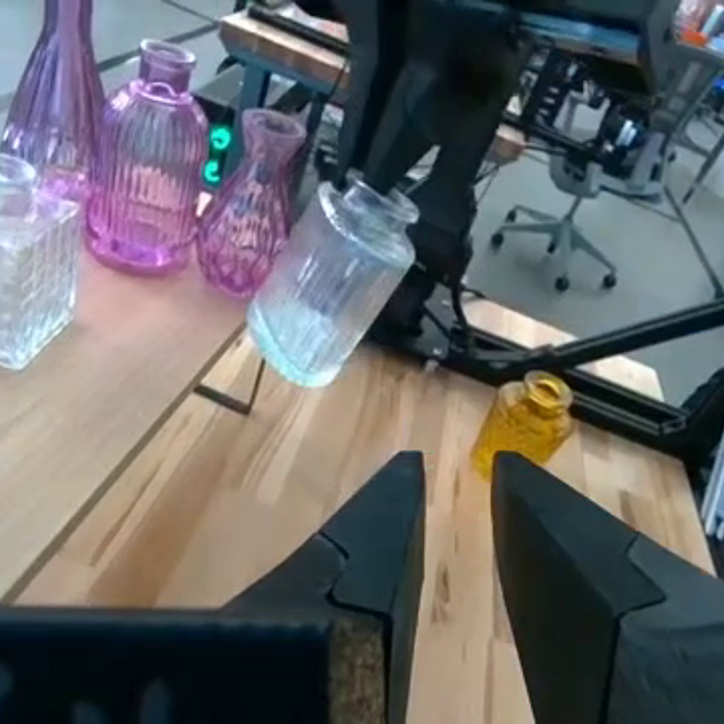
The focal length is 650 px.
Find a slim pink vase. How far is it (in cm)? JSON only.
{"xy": [51, 123], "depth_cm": 37.5}
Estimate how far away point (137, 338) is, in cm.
35.8
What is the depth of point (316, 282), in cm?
25.8
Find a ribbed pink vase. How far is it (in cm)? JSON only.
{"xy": [244, 238], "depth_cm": 39.4}
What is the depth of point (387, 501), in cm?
8.3
